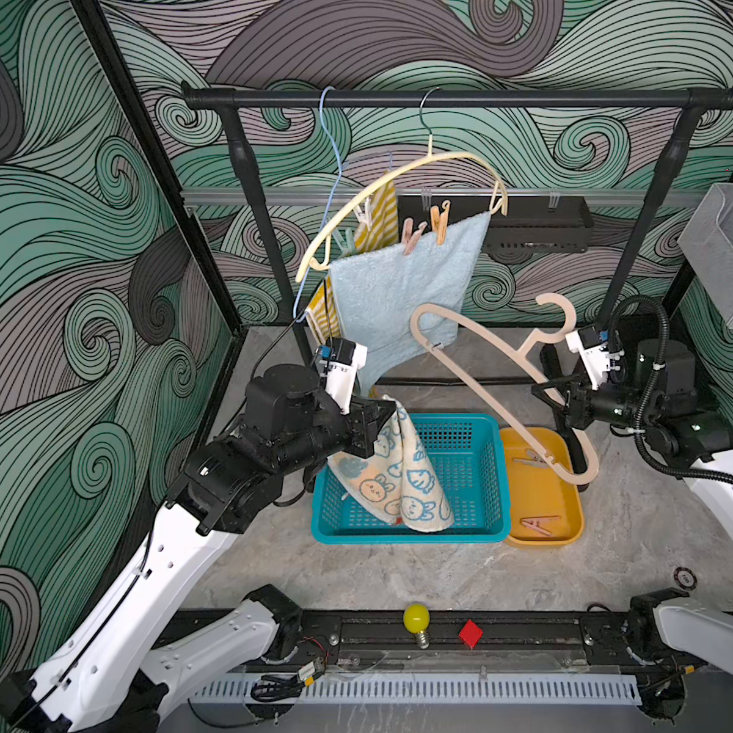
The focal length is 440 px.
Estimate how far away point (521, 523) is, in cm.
87.0
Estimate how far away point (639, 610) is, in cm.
67.2
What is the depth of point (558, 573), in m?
0.82
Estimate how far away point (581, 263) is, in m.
1.13
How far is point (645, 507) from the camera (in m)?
0.91
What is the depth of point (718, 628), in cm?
53.4
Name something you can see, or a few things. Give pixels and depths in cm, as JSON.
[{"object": "blue wire hanger", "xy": [319, 233], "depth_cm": 55.3}]
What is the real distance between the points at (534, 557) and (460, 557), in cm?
14.2
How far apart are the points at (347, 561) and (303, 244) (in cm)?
72.8
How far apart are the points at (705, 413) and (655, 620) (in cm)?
32.1
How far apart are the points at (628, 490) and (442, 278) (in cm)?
59.1
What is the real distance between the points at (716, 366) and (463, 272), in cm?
68.7
